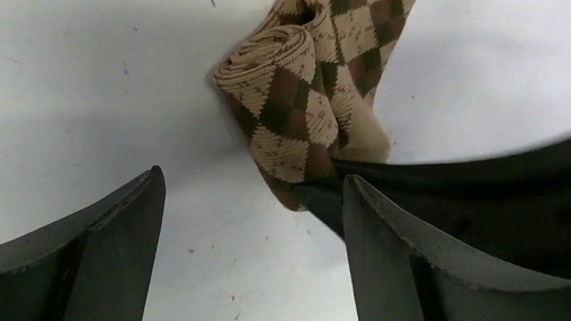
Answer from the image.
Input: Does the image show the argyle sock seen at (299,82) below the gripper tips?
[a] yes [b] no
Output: b
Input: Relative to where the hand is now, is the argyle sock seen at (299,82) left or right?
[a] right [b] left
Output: a
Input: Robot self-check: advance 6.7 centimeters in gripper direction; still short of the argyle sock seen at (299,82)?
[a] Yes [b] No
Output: b
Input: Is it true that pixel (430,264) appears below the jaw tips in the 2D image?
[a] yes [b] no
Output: a
